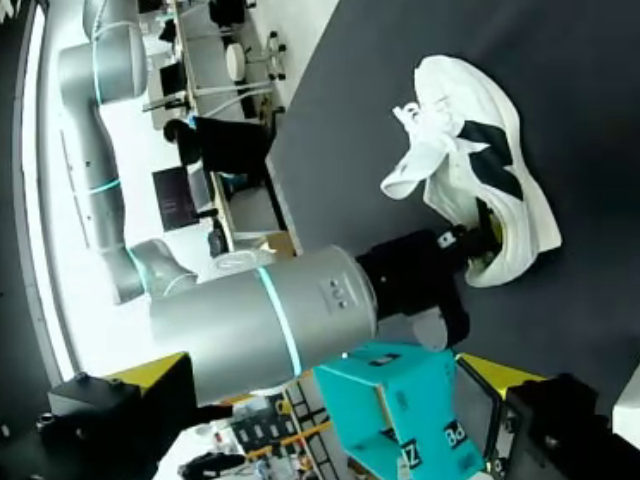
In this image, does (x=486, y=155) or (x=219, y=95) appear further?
(x=219, y=95)

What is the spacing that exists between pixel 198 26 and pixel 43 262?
10.348 ft

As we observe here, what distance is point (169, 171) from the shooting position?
326.6cm

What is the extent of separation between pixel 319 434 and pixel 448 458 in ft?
10.85

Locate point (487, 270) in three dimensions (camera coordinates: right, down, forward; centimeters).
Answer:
(18.0, 3.5, 36.2)

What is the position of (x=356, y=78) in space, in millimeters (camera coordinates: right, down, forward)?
(69, -304, 635)

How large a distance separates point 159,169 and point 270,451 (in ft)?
9.31

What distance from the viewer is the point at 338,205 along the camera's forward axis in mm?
862

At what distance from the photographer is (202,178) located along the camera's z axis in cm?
320.9

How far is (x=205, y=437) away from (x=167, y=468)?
1.804ft

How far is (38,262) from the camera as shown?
2469 millimetres

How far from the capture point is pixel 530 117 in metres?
0.34

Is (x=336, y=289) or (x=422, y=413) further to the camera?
(x=422, y=413)

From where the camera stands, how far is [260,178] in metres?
3.24

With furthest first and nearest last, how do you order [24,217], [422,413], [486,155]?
[24,217] > [422,413] > [486,155]

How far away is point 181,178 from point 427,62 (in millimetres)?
3257

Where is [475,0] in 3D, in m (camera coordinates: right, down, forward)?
(0.192, -0.292, 0.345)

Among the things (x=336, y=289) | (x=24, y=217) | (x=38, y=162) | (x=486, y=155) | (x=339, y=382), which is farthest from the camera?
(x=38, y=162)

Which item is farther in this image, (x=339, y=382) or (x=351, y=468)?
(x=351, y=468)

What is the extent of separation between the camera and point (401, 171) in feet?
1.18

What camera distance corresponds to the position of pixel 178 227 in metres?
3.19

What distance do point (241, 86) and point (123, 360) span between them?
282.8 cm

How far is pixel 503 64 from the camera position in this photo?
351 mm
